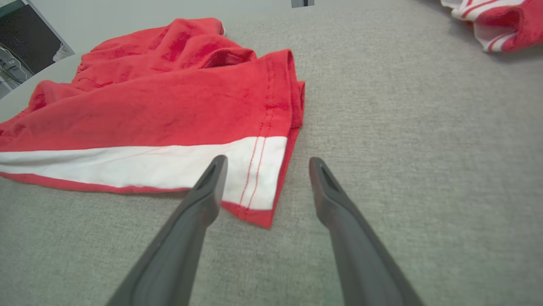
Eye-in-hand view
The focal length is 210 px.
the point at (x=303, y=272) depth: 98 mm
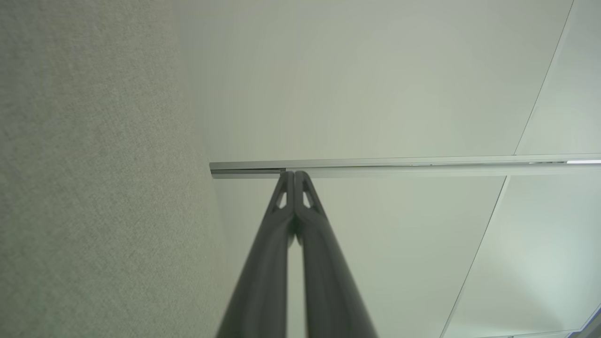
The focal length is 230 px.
the point at (x=182, y=264) depth: 296 mm
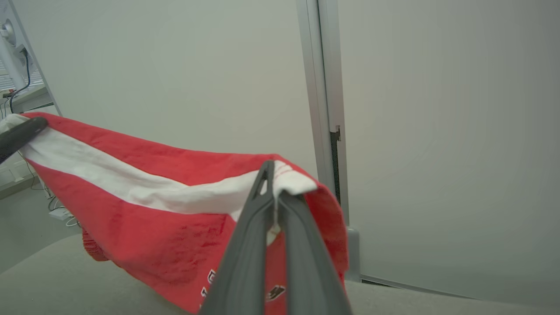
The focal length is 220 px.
the point at (x=192, y=97) depth: 558 mm
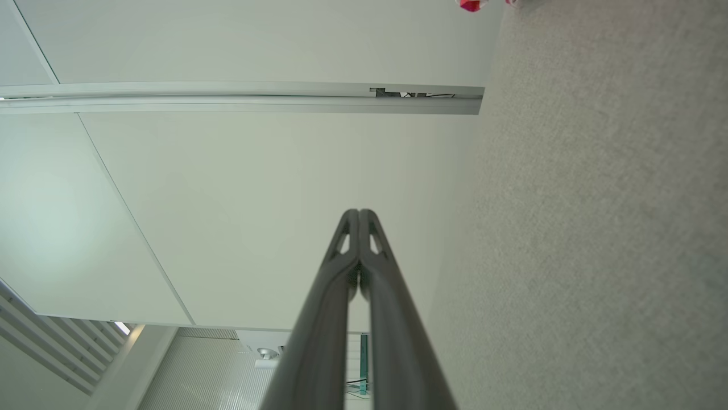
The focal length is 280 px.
the point at (x=136, y=274) depth: 1030 mm
